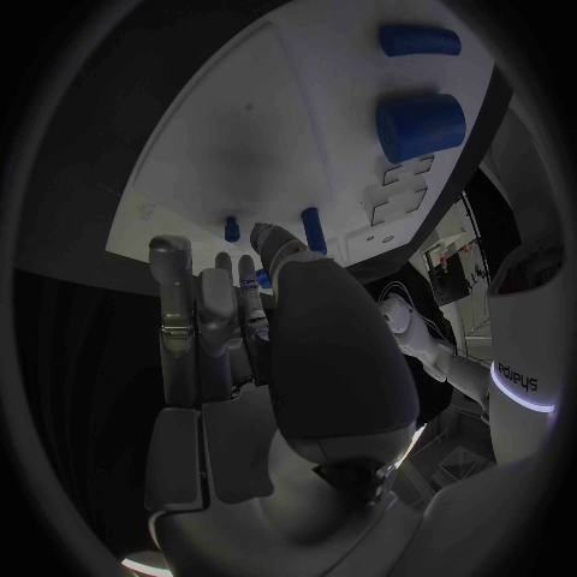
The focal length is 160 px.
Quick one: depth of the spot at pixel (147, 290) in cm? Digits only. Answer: 23.5
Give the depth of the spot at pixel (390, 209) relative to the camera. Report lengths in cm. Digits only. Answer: 15.1
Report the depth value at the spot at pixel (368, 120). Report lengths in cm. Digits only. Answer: 7.9
